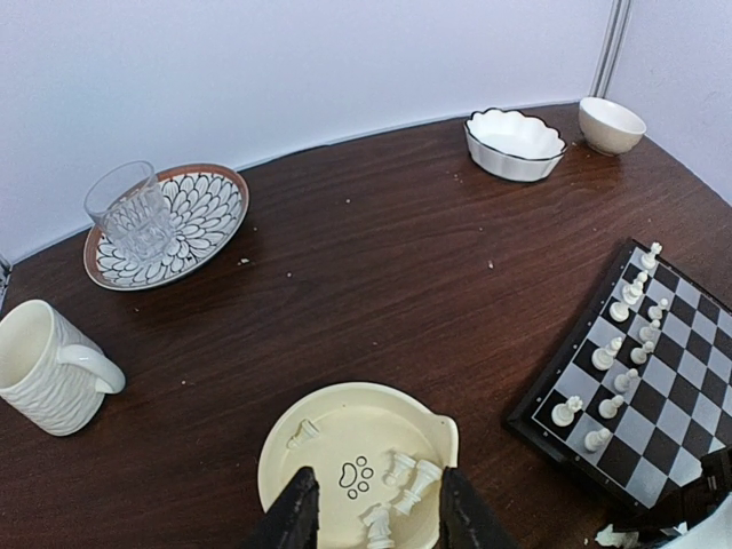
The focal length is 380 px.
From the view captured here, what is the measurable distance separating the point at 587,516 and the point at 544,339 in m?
0.159

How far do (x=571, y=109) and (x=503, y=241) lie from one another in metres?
0.456

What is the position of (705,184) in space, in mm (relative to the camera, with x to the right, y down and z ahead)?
(585, -178, 497)

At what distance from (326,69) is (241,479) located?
1.615 ft

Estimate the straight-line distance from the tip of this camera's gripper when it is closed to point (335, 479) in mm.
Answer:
172

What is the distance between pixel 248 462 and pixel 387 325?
163mm

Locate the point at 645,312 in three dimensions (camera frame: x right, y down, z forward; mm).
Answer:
(264, 28, 314)

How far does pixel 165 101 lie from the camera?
402mm

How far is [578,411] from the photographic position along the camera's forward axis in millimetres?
260

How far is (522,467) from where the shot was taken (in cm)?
25.1

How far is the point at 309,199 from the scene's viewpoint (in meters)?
0.446

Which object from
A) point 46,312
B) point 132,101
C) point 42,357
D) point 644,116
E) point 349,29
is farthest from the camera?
point 644,116

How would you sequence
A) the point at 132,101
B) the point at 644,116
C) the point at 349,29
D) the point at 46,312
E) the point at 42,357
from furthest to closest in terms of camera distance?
1. the point at 644,116
2. the point at 349,29
3. the point at 132,101
4. the point at 46,312
5. the point at 42,357

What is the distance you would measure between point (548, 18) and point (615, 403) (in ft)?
2.098

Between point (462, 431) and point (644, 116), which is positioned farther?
point (644, 116)

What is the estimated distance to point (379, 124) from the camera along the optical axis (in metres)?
0.566

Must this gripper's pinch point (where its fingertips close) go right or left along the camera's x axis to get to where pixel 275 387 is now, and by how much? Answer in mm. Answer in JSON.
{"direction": "left", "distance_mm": 83}

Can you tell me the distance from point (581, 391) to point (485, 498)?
4.46 inches

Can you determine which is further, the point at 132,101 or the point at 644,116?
the point at 644,116

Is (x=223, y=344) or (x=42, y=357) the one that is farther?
(x=223, y=344)

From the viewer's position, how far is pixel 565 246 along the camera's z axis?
393mm

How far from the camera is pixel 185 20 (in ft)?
1.122

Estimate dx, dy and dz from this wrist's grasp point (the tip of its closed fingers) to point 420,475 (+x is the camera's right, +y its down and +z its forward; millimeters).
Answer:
(28, 73, 140)

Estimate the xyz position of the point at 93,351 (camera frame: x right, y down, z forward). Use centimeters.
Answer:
(-21.9, 5.2, 23.9)

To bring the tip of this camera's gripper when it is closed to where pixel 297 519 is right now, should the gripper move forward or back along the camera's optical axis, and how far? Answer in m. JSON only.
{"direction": "back", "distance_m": 0.024}

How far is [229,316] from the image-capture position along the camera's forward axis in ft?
1.120

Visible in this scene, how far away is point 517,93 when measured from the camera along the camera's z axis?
0.624 meters
